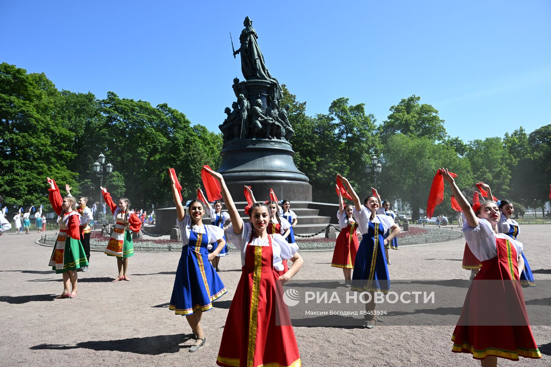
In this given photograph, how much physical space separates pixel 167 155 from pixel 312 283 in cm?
4240

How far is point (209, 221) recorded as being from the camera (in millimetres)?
18594

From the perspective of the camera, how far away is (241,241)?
3.93 m

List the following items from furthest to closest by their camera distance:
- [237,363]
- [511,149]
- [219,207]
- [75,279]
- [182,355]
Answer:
[511,149] > [219,207] > [75,279] > [182,355] > [237,363]

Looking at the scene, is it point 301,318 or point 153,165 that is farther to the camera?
point 153,165

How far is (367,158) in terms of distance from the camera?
157 feet

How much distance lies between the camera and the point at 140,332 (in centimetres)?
563

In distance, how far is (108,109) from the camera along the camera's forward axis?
45.8 m

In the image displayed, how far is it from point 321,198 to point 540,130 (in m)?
44.5

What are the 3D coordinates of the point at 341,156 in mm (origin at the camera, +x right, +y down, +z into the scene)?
(8280, -3391, 48469)

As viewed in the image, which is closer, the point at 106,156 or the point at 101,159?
the point at 101,159

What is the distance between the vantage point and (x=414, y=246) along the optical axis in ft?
58.5

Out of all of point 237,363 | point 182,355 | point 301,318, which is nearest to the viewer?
point 237,363

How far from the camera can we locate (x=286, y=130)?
26.1 meters

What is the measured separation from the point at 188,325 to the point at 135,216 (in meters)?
4.37

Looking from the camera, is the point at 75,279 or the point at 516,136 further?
the point at 516,136

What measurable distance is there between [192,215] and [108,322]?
8.17 ft

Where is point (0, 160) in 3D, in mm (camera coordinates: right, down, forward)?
(-25110, -2118, 35406)

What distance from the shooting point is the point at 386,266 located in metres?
5.96

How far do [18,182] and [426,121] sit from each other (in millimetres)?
51670

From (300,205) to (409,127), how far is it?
39.7m

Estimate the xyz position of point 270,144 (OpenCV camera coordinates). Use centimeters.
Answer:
(-33, -241, 2402)

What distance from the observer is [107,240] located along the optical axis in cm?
1908
